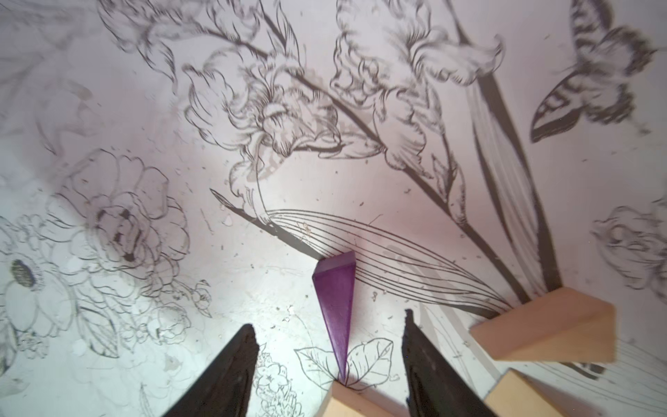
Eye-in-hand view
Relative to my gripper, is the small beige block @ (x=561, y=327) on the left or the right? right
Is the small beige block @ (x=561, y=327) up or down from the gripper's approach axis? down
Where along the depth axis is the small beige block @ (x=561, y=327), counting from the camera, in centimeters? 12.3
